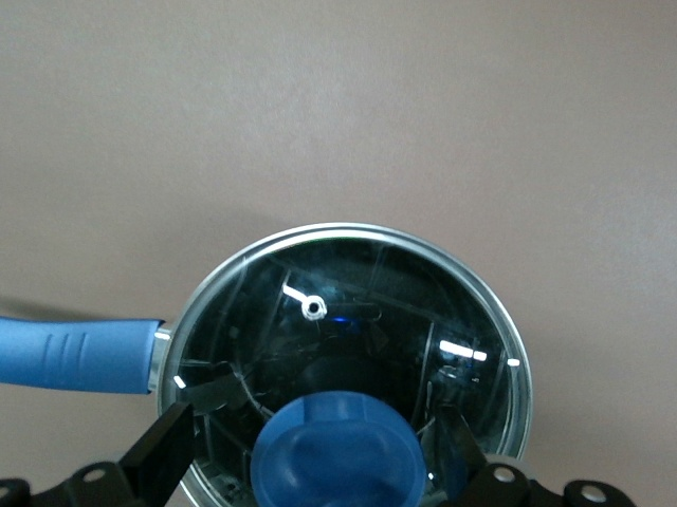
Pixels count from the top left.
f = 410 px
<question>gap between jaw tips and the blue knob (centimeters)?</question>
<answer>3.0 centimetres.</answer>
